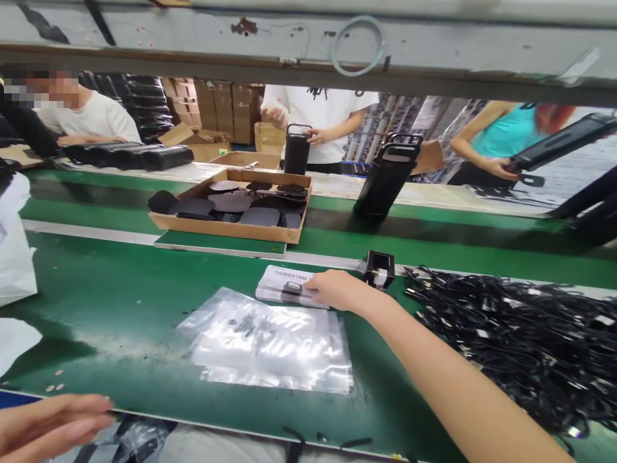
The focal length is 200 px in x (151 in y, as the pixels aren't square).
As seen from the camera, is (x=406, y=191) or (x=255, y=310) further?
(x=406, y=191)

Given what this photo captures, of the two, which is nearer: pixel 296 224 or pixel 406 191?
pixel 296 224

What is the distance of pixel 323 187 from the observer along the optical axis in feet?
2.725

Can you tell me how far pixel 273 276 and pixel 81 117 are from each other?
162.0cm

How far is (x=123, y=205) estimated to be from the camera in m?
1.057

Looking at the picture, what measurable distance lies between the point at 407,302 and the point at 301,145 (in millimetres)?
768

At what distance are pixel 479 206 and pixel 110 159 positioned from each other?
155.8cm

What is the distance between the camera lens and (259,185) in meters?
0.767

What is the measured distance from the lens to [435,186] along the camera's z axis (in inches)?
40.96

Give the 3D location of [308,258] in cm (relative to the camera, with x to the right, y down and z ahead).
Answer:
(-0.2, 8.1, 46.5)

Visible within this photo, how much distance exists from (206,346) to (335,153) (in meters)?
1.050

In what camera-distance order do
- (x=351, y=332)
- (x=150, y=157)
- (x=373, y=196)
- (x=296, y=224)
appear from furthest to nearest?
(x=150, y=157)
(x=373, y=196)
(x=296, y=224)
(x=351, y=332)

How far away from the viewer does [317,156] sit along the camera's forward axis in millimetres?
946

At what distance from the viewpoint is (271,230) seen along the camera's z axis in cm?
42.5

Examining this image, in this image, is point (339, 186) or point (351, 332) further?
point (339, 186)

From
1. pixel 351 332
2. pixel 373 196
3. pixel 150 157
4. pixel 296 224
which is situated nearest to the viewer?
pixel 351 332

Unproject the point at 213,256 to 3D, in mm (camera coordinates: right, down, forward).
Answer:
(-212, 74, 429)

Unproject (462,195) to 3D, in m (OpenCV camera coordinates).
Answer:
(0.683, -0.211, 0.950)

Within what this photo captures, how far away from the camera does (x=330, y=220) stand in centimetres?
72.5

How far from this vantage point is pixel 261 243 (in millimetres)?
440

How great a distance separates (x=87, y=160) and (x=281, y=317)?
3.999 feet

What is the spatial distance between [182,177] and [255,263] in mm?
707

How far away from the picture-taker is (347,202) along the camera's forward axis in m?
0.794
